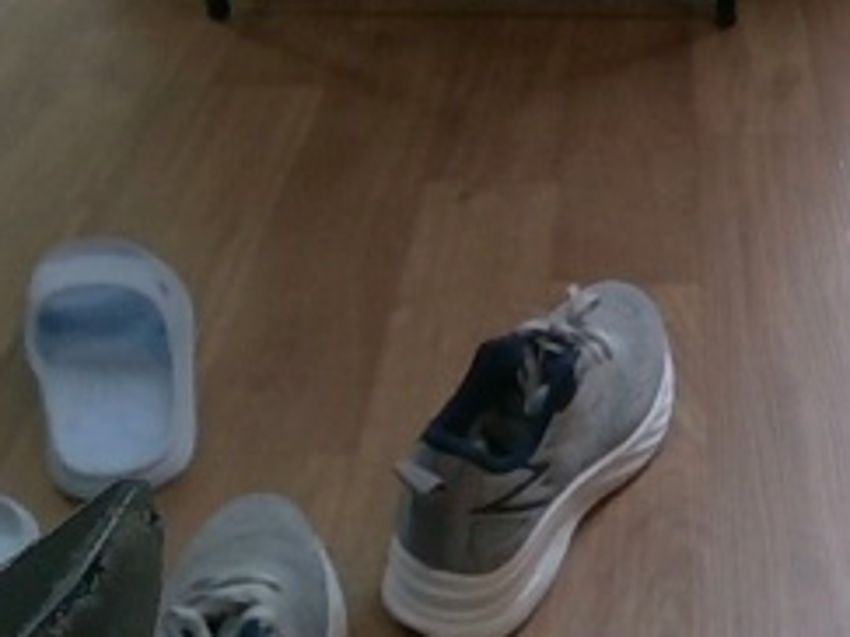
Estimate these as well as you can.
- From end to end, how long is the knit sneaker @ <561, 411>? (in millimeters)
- 229mm.
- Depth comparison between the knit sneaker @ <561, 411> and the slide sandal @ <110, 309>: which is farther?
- The slide sandal.
